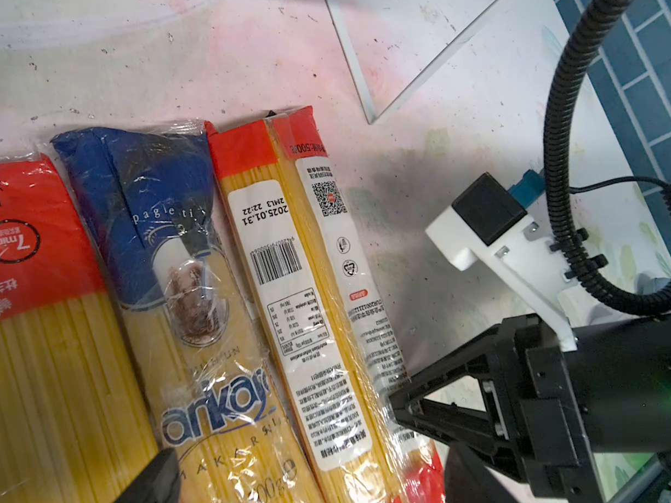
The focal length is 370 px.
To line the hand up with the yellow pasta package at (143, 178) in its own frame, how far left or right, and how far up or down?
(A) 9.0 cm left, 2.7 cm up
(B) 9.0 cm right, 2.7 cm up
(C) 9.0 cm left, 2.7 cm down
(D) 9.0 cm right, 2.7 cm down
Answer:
A
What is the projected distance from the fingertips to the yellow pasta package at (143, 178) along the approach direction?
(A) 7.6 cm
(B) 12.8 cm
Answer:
B
